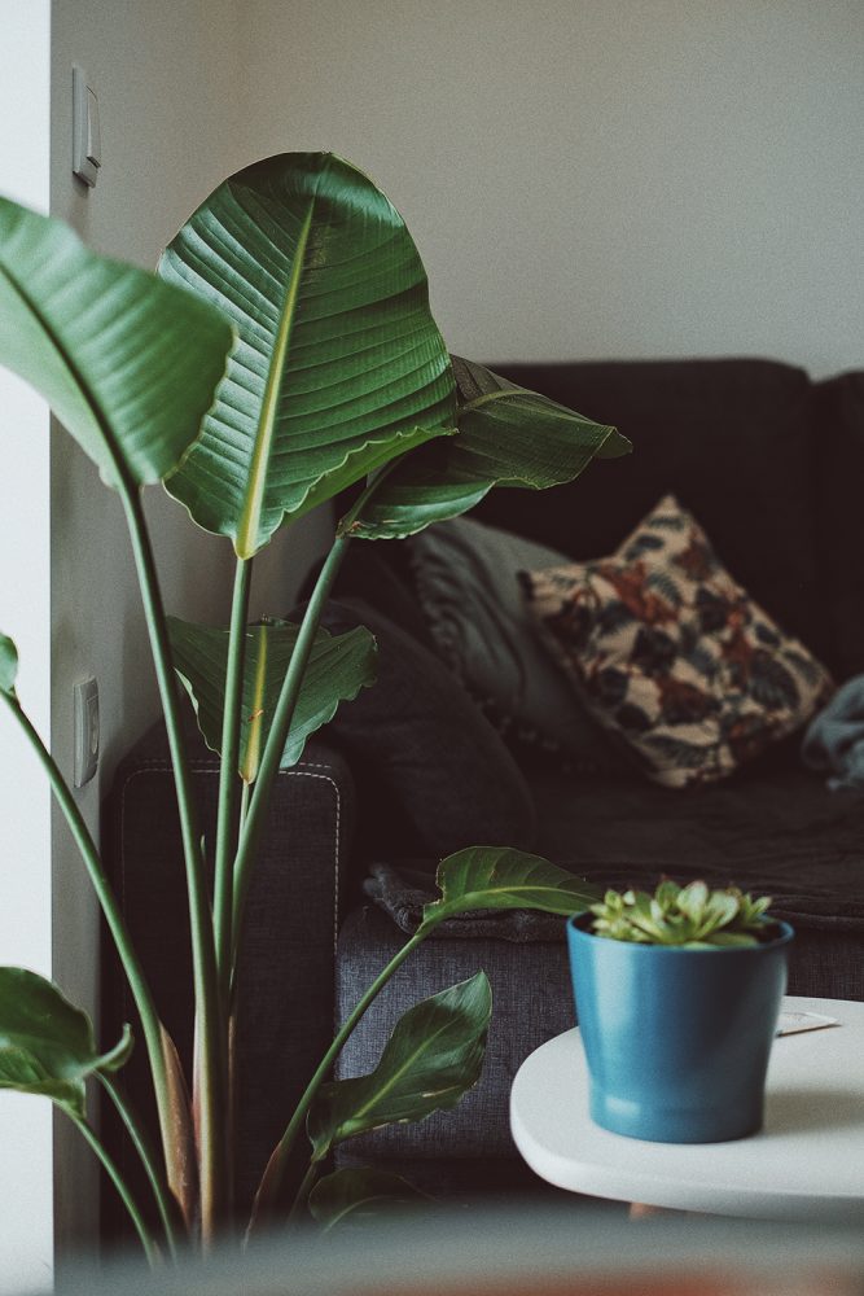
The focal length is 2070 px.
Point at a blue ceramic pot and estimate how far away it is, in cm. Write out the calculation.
Position in the image: (676, 1033)
Edges: (568, 924), (759, 1126)
Size in pixels = sqrt((759 - 568)^2 + (1126 - 924)^2) = 278 px
Physical size: about 17.7 cm
Distance = focal length * physical size / size in pixels = 2070 * 17.7 / 278 = 131.8 cm
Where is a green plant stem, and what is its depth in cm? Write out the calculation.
Position in the image: (198, 900)
Edges: (131, 490), (209, 1242)
Size in pixels = sqrt((209 - 131)^2 + (1242 - 490)^2) = 756 px
Physical size: about 56.2 cm
Distance = focal length * physical size / size in pixels = 2070 * 56.2 / 756 = 153.9 cm
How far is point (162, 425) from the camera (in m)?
1.393
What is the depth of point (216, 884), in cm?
156.1
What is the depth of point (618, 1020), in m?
1.317
